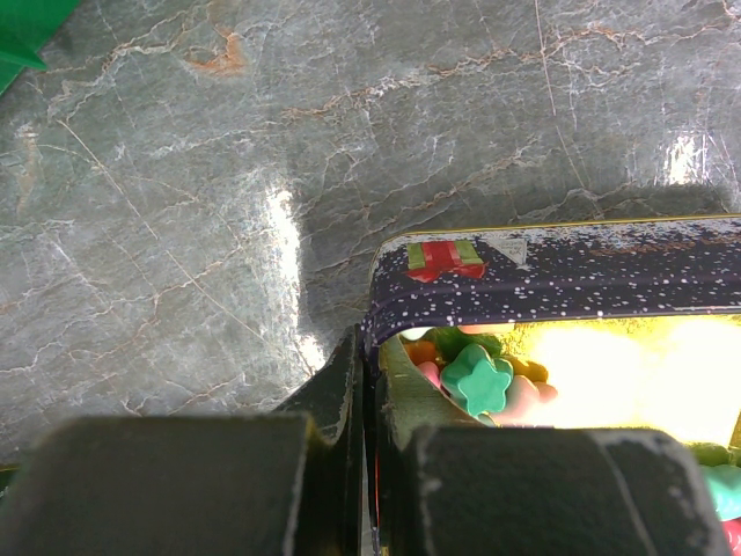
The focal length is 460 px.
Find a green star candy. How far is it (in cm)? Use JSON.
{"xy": [477, 379], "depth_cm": 15.8}
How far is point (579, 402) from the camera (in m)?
0.181
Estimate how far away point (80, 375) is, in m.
0.175
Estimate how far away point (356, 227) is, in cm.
16.5
